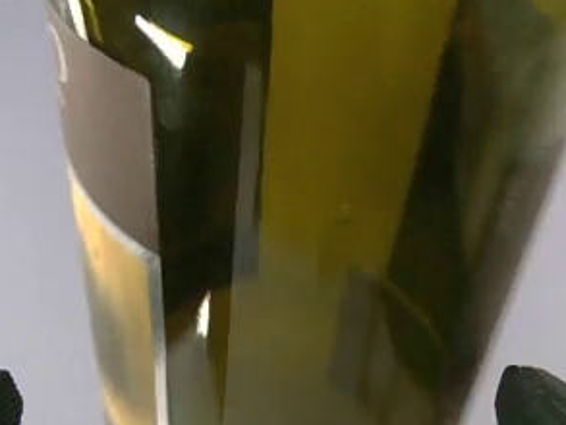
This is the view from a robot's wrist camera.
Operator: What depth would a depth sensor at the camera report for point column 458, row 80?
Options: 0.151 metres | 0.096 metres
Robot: 0.096 metres
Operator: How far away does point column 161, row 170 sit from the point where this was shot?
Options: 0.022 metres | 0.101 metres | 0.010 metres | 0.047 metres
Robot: 0.101 metres
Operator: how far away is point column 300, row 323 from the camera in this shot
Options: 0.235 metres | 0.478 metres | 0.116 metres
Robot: 0.116 metres
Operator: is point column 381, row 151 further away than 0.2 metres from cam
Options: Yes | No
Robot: No
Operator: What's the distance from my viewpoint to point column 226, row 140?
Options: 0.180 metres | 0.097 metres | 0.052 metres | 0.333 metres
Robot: 0.097 metres
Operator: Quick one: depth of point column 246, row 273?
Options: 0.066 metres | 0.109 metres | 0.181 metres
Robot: 0.109 metres
